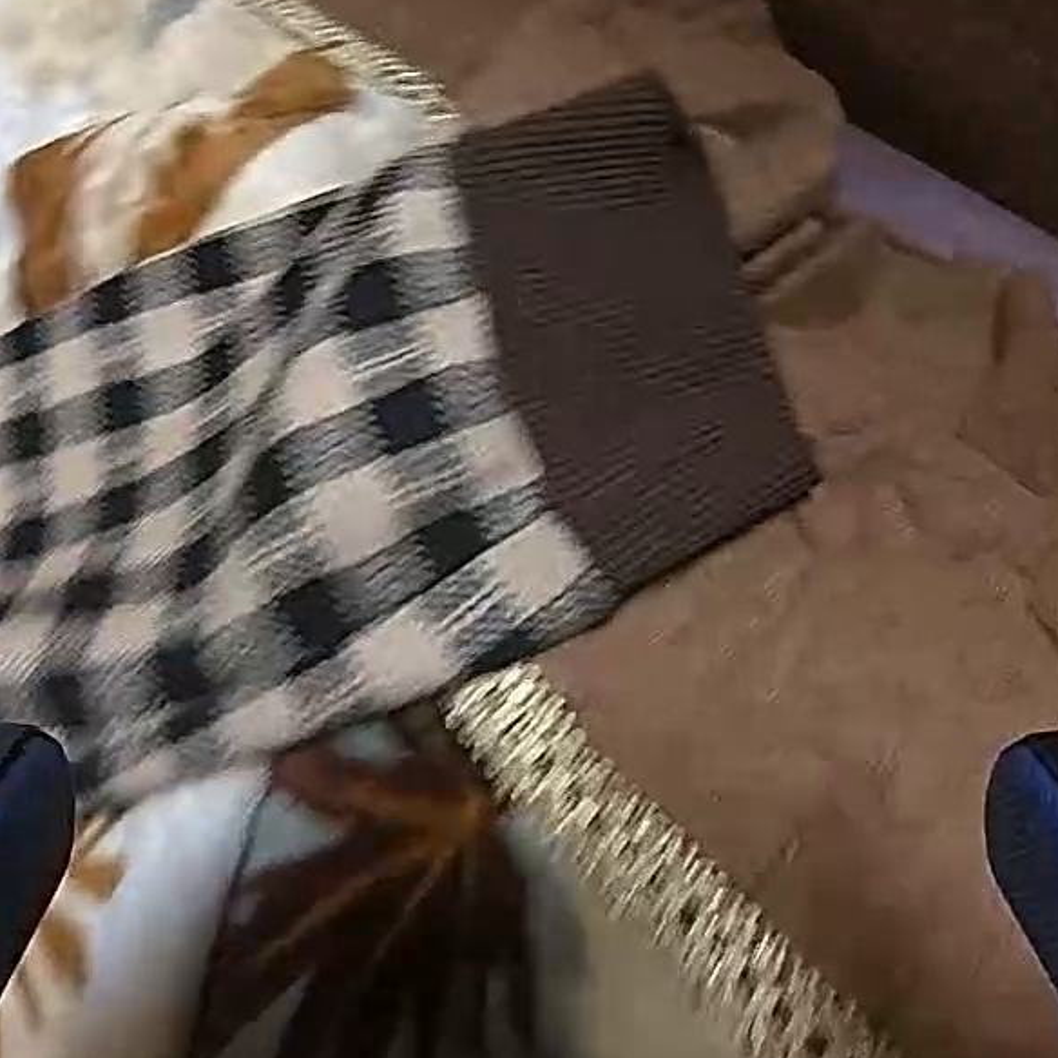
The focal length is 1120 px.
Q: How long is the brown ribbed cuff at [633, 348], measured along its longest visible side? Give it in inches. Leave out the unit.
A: 3.6
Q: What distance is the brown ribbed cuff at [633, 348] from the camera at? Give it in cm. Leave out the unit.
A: 21.1
